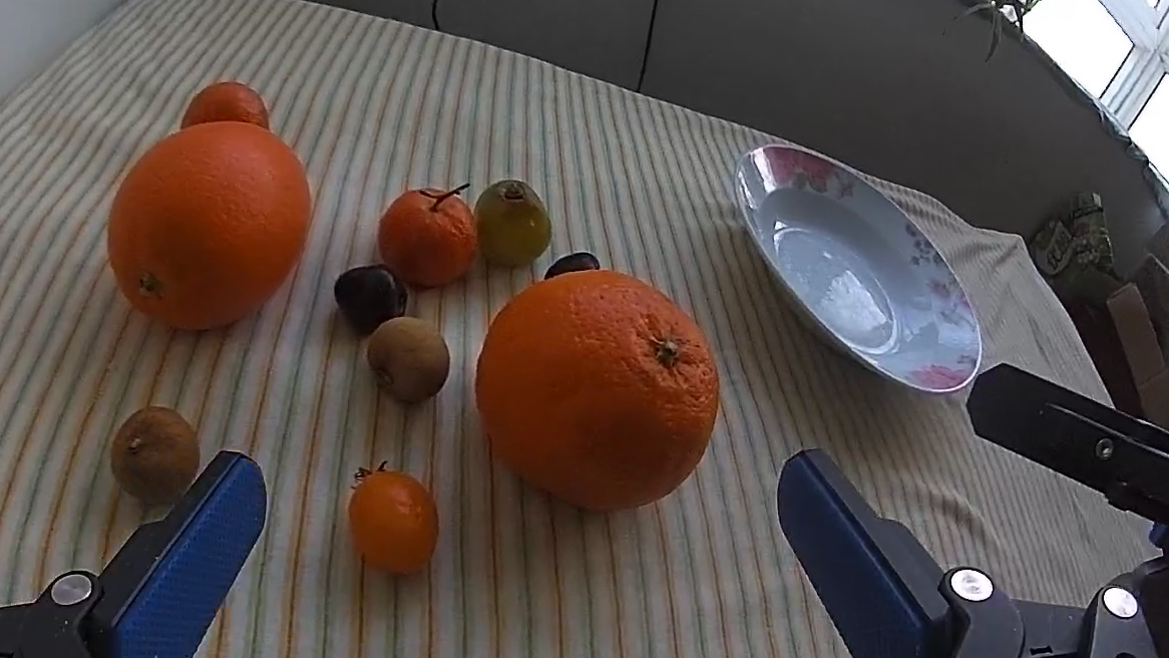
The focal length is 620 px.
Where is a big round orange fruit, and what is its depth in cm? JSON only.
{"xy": [595, 379], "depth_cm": 15.7}
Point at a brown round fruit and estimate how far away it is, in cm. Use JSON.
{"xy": [154, 455], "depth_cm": 13.5}
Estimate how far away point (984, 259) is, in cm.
43.4
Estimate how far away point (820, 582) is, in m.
0.086
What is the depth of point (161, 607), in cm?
6.6
